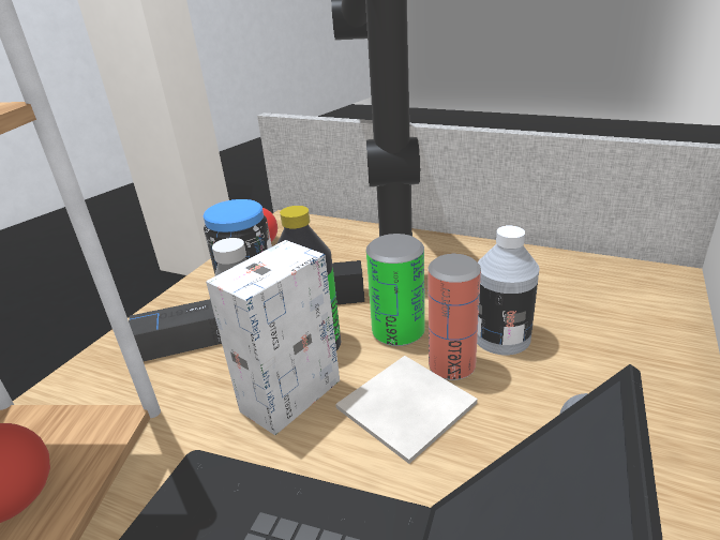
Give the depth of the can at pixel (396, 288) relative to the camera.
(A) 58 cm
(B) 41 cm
(A) 58 cm
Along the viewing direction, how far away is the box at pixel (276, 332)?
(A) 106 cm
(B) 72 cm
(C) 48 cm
(C) 48 cm
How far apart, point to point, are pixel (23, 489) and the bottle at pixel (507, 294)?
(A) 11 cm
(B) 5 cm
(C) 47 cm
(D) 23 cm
(C) 47 cm
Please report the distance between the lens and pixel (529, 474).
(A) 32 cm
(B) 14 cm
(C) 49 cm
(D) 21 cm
(A) 32 cm
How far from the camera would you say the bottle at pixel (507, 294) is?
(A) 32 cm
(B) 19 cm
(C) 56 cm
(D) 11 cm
(C) 56 cm
